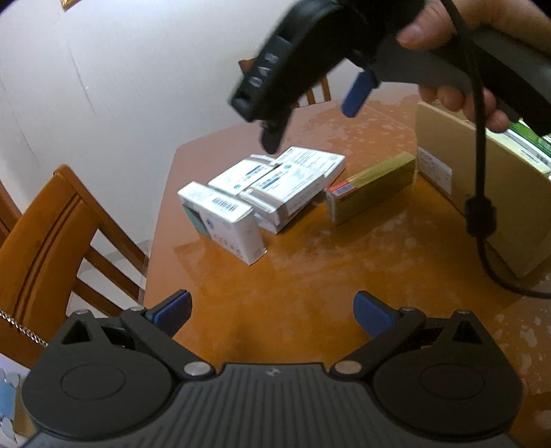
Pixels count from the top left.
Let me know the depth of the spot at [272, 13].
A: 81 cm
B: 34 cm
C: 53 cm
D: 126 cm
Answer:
A
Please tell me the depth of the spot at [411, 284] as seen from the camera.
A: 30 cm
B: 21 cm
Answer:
B
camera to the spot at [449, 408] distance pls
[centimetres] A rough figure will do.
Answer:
4 cm
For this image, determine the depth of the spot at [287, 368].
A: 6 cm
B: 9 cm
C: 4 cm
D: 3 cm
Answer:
A
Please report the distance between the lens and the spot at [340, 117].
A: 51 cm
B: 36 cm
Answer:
A
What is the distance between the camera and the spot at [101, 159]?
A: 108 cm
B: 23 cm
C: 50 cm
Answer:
A
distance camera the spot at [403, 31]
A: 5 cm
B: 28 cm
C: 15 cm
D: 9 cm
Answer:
D
